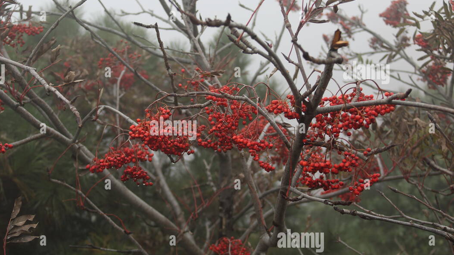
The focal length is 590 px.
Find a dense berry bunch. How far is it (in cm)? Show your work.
Location: (346, 115)
Edges: (310, 127), (391, 94)
Span in pixels = √((391 - 310)² + (127 - 94)²) = 87 px
Real span ≈ 13.0 cm
Depth = focal length × real span / span in pixels = 590 × 13.0 / 87 = 88.2 cm
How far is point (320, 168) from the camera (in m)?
0.872
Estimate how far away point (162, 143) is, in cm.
96.2
